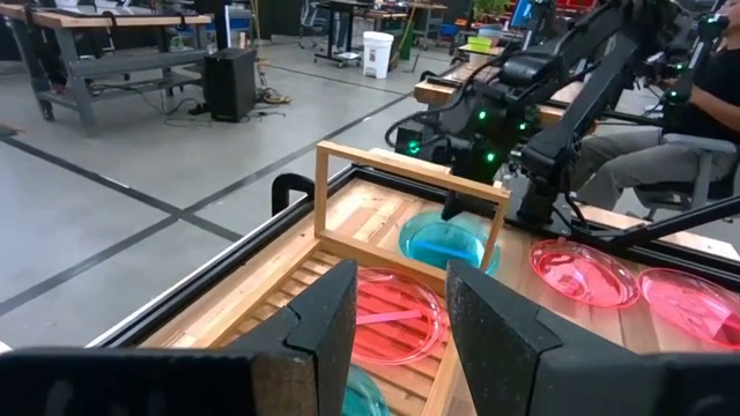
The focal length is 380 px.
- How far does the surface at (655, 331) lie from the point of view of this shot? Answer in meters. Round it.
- Approx. 0.50 m
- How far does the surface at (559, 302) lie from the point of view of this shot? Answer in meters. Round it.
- Approx. 0.53 m
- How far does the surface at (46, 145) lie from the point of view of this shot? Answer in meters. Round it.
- Approx. 2.72 m
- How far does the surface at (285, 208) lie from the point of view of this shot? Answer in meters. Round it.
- Approx. 0.71 m
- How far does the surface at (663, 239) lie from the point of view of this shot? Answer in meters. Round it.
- Approx. 0.69 m
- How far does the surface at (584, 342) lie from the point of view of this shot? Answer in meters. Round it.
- Approx. 0.06 m
